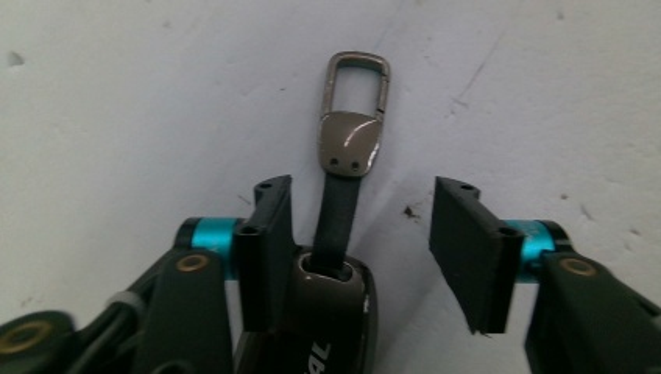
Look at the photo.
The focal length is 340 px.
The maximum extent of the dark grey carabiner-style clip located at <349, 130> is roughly 4.1 cm.
